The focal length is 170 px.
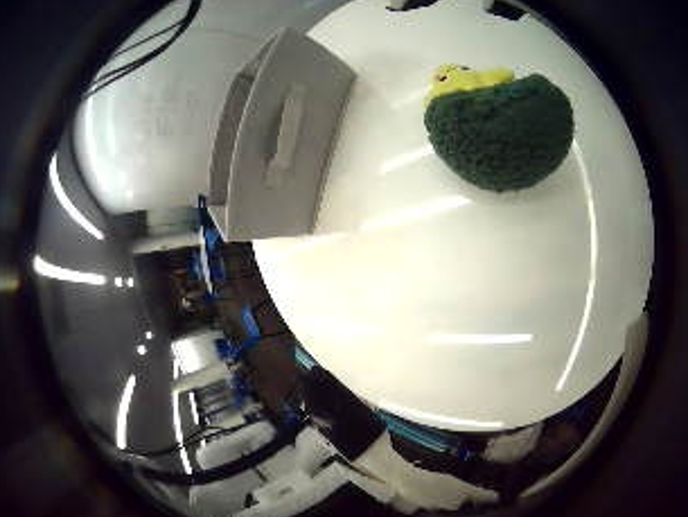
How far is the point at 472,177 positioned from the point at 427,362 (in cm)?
23.7

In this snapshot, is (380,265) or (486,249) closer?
(486,249)

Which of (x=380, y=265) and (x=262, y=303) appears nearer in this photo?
(x=380, y=265)

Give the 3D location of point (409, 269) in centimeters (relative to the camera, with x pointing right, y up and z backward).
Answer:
(8.5, -1.5, -21.0)

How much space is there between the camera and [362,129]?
22.2cm

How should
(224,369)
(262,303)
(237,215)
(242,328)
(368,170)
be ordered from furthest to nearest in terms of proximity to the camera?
(224,369), (242,328), (262,303), (368,170), (237,215)

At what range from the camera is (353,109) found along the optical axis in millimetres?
224

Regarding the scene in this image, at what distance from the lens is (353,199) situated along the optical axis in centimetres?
25.4

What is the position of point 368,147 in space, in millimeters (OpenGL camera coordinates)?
(36, 164, -220)

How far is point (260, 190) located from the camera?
0.212 meters

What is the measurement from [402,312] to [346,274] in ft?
0.363

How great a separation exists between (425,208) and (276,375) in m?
3.982

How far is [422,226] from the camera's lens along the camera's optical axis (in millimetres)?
191

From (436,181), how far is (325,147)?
0.618ft

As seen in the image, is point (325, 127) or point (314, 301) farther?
point (314, 301)

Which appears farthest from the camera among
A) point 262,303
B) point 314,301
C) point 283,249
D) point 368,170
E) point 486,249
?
point 262,303

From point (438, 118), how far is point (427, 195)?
0.105 m

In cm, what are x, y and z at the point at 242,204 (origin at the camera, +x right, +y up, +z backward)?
(-13.7, 7.3, -20.1)

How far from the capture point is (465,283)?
0.165m

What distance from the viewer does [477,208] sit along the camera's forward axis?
146mm

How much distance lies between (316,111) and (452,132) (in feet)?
0.713

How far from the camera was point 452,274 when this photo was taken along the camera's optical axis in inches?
6.88

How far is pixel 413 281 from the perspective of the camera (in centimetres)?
20.8
